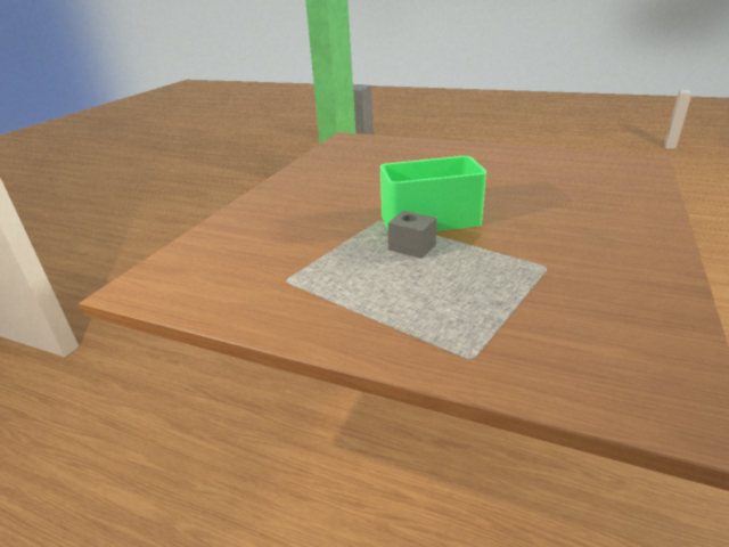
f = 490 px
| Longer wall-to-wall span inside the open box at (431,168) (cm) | 18 centimetres |
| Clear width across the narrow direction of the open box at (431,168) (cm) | 10 centimetres |
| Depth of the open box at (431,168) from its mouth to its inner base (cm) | 10 centimetres |
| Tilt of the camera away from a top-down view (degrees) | 58° |
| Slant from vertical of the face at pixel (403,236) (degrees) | 0° |
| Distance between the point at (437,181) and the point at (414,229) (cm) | 12 centimetres |
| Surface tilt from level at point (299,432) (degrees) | 0° |
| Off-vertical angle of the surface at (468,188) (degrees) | 0° |
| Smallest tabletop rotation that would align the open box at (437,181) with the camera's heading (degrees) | 83° |
